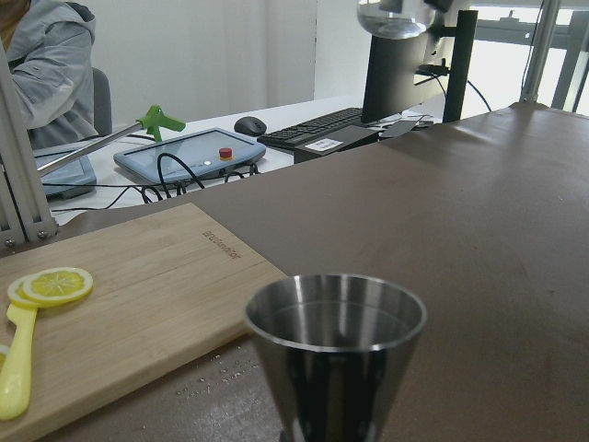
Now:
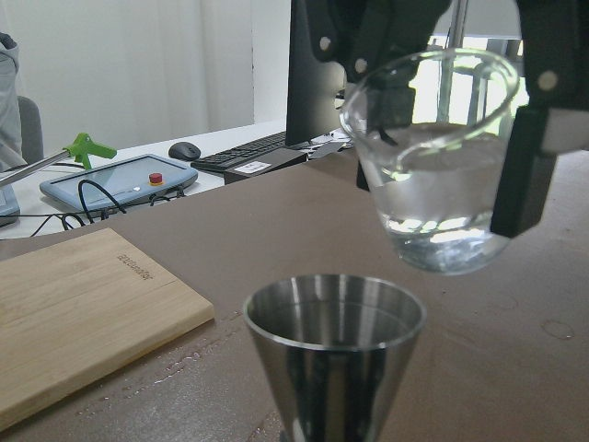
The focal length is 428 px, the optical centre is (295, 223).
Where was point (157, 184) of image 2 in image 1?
[227, 159]
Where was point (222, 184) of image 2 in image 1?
[292, 162]
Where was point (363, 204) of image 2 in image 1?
[450, 189]
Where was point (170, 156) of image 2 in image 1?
[236, 130]
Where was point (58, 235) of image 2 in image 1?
[141, 207]
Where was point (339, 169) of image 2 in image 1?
[418, 150]
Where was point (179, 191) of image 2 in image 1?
[250, 166]
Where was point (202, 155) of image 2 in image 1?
[268, 130]
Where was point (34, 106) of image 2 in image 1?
[104, 77]
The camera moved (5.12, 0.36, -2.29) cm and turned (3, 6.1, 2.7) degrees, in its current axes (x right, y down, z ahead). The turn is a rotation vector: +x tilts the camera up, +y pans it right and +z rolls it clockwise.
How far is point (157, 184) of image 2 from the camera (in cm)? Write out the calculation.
In image 1: (227, 159)
Lens distortion: small
Corrected for the turn = (227, 159) rotated by (-3, -6.1, -2.7) degrees = (177, 185)
Disparity in x = 177 - 157 = 20 px
Pixels from centre = 177 - 295 = -118 px
Depth = (focal length * move right - pixels from centre * move ahead) / disparity = (428 * 5.12 - (-118) * (-2.29)) / 20 = (2191.36 - 270.22) / 20 = 1921.14 / 20 = 96.1 cm
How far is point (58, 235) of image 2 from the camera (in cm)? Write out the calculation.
In image 1: (141, 207)
Lens distortion: small
Corrected for the turn = (141, 207) rotated by (-3, -6.1, -2.7) degrees = (87, 238)
Disparity in x = 87 - 58 = 29 px
Pixels from centre = 87 - 295 = -208 px
Depth = (focal length * move right - pixels from centre * move ahead) / disparity = (428 * 5.12 - (-208) * (-2.29)) / 29 = (2191.36 - 476.32) / 29 = 1715.04 / 29 = 59.1 cm
